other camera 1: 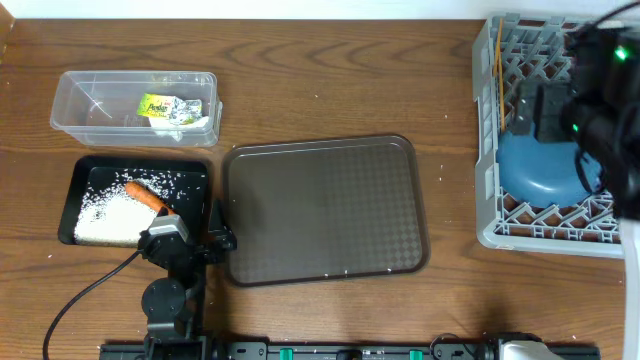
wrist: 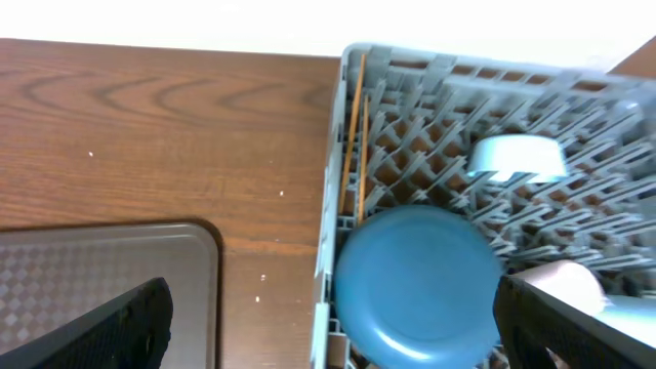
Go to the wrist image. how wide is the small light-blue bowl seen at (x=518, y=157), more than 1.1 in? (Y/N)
Y

